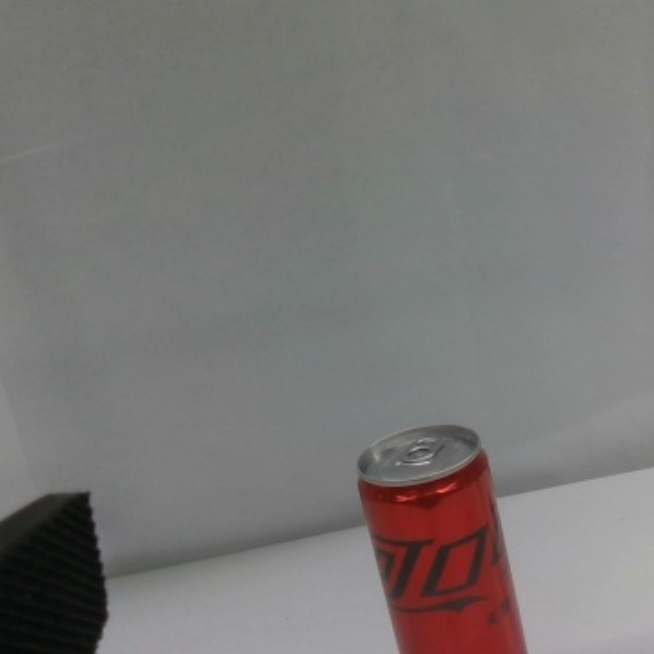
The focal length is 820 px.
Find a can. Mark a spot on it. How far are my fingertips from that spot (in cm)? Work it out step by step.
Where the fingertips would meet: pixel (451, 553), depth ≈ 11.9 cm
Can: pixel (426, 480), depth ≈ 30.2 cm
Forward = object depth - fingertip depth = 30.2 - 11.9 = 18.3 cm
Right of the fingertips ≈ 0.2 cm
Down from the fingertips ≈ 2.3 cm
Total distance = √(forward² + right² + down²) = √(18.3² + 0.2² + 2.3²) = 18.4 cm
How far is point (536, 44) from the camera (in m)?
0.540
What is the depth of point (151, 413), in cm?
59.1
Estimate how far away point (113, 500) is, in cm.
60.8
